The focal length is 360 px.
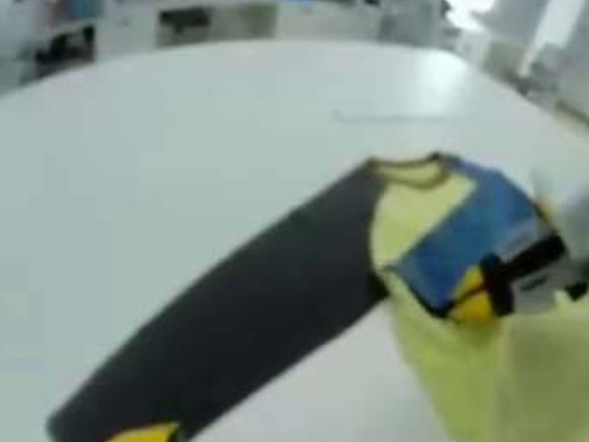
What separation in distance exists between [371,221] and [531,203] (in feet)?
0.886

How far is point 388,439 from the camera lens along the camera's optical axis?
0.216 metres

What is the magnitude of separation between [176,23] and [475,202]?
4.817m

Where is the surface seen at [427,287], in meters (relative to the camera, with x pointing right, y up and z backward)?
(0.123, -0.061, -0.316)

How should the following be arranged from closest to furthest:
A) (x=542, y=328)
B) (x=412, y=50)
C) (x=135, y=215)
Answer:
1. (x=542, y=328)
2. (x=135, y=215)
3. (x=412, y=50)

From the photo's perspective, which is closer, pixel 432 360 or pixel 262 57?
pixel 432 360

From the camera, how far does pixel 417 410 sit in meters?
0.233

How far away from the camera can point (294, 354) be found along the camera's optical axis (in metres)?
0.270

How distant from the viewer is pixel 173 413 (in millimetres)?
226

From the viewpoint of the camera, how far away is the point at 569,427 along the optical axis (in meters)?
0.204

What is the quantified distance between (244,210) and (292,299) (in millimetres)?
130

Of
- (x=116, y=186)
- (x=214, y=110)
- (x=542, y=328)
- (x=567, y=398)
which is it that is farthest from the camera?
(x=214, y=110)

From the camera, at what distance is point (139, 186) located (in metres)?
0.424

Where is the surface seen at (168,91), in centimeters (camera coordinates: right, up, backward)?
(-26.5, 26.0, -66.7)

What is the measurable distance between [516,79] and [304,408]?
4150 millimetres

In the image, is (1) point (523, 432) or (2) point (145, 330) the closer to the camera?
(1) point (523, 432)

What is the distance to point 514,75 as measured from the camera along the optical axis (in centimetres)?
324.4

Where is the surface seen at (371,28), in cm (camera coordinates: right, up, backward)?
(45.9, 144.1, -238.3)

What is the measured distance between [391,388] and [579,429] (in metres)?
0.181

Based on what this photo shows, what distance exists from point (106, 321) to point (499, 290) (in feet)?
1.106

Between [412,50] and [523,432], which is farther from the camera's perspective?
[412,50]

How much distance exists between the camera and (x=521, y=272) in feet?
0.814

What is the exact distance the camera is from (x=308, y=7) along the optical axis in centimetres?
215.1
